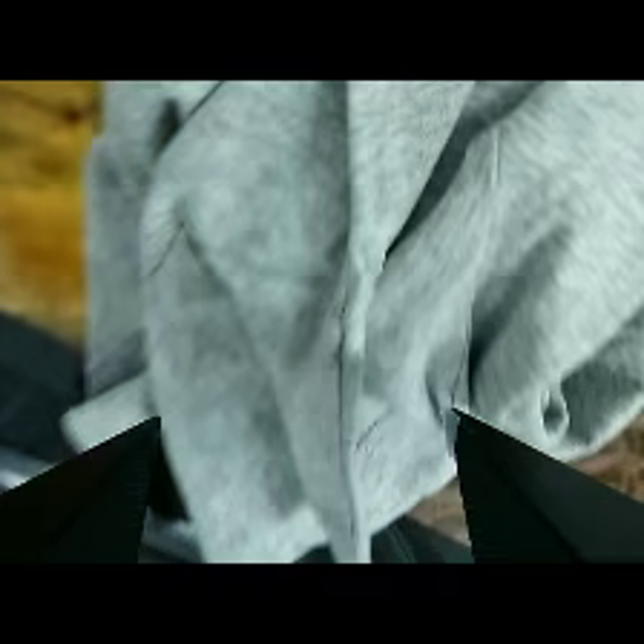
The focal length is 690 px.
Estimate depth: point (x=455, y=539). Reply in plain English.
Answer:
In this image, the depth of point (x=455, y=539) is roughly 29.7 centimetres.
